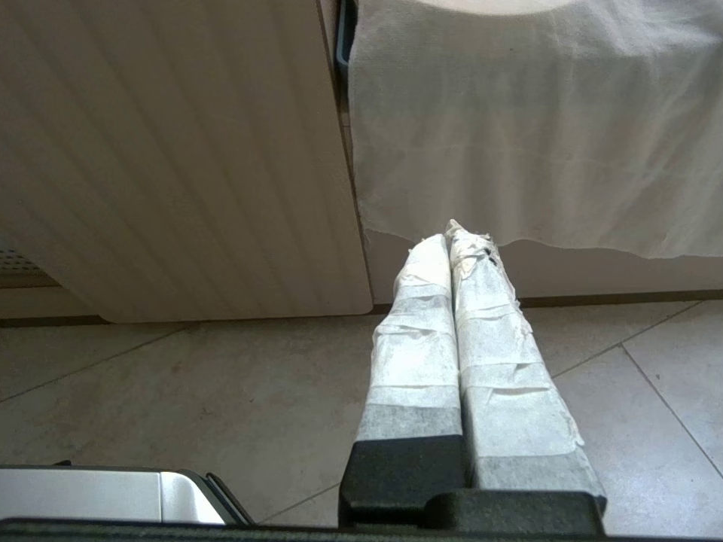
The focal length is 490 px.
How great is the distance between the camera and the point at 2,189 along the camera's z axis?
51.5cm

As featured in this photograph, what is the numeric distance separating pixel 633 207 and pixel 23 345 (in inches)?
36.13

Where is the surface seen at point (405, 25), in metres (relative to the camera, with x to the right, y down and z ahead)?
(0.036, -0.199, 0.387)

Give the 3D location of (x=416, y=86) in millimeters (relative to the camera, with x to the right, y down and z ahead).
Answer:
(48, -158, 411)

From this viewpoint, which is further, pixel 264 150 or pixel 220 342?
pixel 220 342

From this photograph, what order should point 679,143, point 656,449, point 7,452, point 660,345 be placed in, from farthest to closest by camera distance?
point 7,452 → point 660,345 → point 656,449 → point 679,143

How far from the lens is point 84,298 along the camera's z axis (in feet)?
2.317

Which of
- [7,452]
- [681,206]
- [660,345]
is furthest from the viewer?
[7,452]

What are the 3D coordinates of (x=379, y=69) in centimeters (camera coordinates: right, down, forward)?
(1.6, -16.9, 40.5)

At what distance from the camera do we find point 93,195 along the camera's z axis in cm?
52.0

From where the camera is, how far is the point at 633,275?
25.41 inches

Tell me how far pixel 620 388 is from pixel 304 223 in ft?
1.649

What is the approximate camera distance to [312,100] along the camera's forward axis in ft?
1.339

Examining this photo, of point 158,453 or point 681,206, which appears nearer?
point 681,206

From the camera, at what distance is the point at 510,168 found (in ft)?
1.540

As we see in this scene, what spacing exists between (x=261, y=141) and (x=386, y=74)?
12.9 centimetres

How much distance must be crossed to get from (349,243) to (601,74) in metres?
0.318

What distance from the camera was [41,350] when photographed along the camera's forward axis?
816mm

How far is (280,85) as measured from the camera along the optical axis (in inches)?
15.64

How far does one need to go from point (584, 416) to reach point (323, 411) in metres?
0.370

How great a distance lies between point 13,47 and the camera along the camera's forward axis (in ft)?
1.244

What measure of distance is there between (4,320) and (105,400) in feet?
0.793

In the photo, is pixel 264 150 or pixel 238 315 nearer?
pixel 264 150
